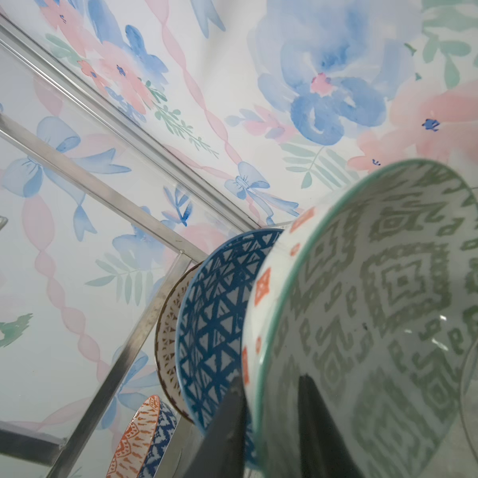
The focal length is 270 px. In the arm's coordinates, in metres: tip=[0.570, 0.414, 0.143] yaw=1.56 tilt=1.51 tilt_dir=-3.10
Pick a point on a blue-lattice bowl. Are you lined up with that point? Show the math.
Blue-lattice bowl: pixel (216, 315)
Spot straight below the gripper: below the image
Error right in the image ≈ -0.024 m
Error up in the image ≈ 0.043 m
Image right, in the arm's axes = (cos(yaw), sin(yaw)) = (cos(1.56), sin(1.56)) = (0.011, 1.000)
Image up, in the arm's axes = (-sin(yaw), cos(yaw)) = (-1.000, 0.011)
Move = error right · image right + error up · image up = -0.024 · (0.011, 1.000) + 0.043 · (-1.000, 0.011) = (-0.043, -0.024) m
Goal = tip + move = (0.570, 0.414) + (-0.043, -0.024) = (0.527, 0.390) m
Distance to move = √((-0.043)² + (-0.024)²) = 0.049 m
Lined up (within 0.02 m)? 0.049 ≥ 0.02, so no
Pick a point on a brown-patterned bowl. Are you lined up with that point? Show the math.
Brown-patterned bowl: pixel (167, 327)
Spot straight below the gripper: below the image
Error right in the image ≈ -0.078 m
Error up in the image ≈ 0.068 m
Image right, in the arm's axes = (cos(yaw), sin(yaw)) = (cos(1.56), sin(1.56)) = (0.011, 1.000)
Image up, in the arm's axes = (-sin(yaw), cos(yaw)) = (-1.000, 0.011)
Move = error right · image right + error up · image up = -0.078 · (0.011, 1.000) + 0.068 · (-1.000, 0.011) = (-0.069, -0.077) m
Goal = tip + move = (0.570, 0.414) + (-0.069, -0.077) = (0.501, 0.337) m
Distance to move = √((-0.069)² + (-0.077)²) = 0.103 m
Lined up (within 0.02 m)? 0.103 ≥ 0.02, so no
